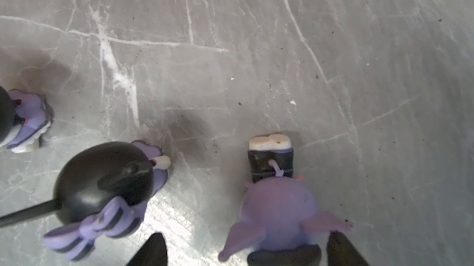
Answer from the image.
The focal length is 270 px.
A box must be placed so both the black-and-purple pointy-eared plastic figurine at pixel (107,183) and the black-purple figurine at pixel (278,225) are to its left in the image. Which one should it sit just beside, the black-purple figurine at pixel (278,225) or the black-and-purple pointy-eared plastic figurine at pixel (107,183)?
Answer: the black-purple figurine
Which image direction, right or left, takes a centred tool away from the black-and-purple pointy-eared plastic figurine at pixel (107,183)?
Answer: right
